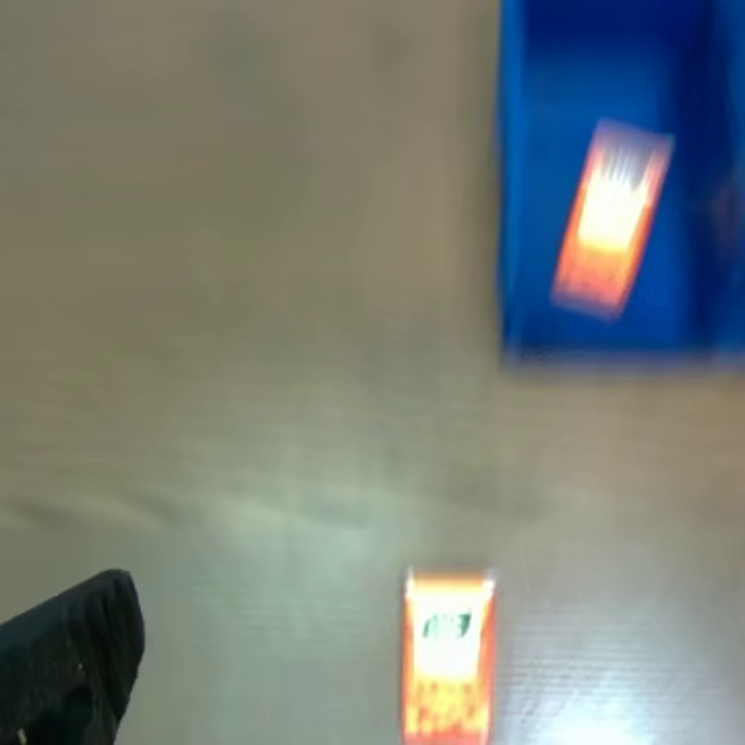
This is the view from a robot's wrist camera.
1. gap between jaw tips and the orange box at x=448, y=671?
19.6cm
